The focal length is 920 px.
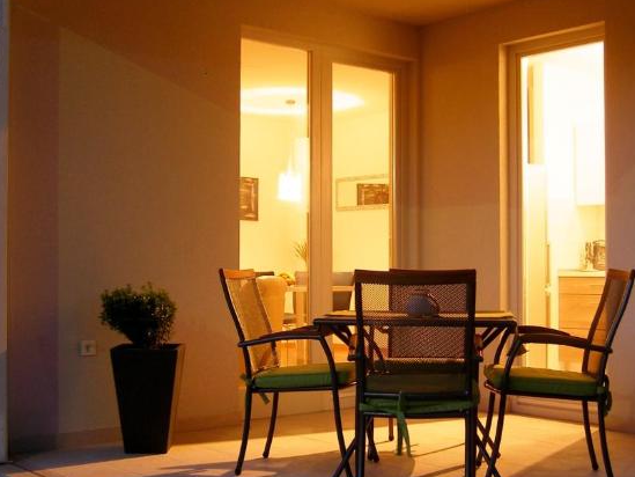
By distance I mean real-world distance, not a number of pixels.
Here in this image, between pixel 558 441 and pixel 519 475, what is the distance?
0.88m

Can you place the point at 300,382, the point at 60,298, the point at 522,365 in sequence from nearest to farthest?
the point at 300,382 → the point at 60,298 → the point at 522,365

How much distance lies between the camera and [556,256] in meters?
6.64

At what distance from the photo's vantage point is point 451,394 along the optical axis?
366 cm

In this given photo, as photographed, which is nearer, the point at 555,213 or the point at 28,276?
the point at 28,276

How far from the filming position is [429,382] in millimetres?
3737

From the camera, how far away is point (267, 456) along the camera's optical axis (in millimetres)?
4705

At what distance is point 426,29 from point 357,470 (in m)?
4.08

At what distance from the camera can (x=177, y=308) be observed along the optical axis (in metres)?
5.44

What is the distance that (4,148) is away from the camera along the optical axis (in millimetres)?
4529

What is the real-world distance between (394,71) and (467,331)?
351 cm

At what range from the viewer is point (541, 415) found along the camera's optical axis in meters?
5.95

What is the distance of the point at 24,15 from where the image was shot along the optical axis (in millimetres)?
4959

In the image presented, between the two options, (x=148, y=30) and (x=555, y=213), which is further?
(x=555, y=213)

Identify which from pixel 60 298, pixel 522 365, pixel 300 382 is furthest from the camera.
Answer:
pixel 522 365

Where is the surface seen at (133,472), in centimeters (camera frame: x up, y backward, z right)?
(-112, -439, -87)

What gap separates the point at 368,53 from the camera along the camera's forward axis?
659 cm

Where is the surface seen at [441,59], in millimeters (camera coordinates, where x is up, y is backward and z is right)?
(1289, -6689, 896)

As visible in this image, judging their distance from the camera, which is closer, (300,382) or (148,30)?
(300,382)

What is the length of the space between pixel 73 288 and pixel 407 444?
1988 mm

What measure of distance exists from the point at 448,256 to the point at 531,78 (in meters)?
1.37

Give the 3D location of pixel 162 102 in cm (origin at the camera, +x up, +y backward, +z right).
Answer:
(79, -544, -90)

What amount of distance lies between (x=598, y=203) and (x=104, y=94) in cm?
367
